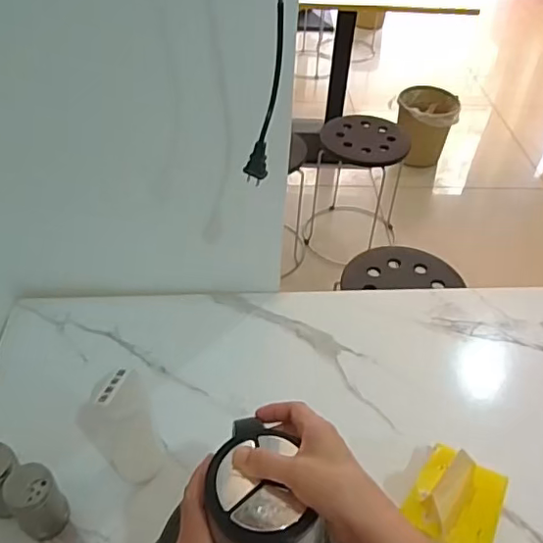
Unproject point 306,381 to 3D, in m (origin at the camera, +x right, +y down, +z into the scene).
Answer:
(0.050, 0.159, 0.790)

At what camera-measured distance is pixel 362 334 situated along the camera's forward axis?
2.782ft

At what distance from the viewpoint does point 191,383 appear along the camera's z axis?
778 mm

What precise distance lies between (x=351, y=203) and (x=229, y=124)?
1517 millimetres

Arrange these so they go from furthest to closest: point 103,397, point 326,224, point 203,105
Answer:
point 326,224, point 203,105, point 103,397

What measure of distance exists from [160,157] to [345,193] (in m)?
1.54

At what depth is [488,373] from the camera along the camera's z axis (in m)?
0.81

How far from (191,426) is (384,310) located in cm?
35.7

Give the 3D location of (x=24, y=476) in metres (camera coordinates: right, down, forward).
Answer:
(-0.262, 0.219, 0.583)

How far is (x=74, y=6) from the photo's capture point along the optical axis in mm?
576

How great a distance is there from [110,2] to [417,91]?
197.0 cm

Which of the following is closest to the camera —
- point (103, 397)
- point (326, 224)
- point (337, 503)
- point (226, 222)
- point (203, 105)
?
point (337, 503)

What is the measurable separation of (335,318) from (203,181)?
0.991 feet

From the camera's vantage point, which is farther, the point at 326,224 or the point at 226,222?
the point at 326,224

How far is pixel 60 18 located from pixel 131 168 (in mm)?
196

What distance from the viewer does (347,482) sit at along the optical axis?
352mm

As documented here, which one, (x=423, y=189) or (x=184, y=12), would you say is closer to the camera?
(x=184, y=12)

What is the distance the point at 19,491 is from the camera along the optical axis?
1.882ft

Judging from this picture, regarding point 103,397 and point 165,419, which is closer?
point 103,397

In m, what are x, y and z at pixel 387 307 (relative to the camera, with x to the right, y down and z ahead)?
(0.188, 0.058, 0.887)

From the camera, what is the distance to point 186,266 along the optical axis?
0.81 meters

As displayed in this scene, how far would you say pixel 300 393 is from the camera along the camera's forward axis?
779 mm

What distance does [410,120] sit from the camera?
7.612 feet
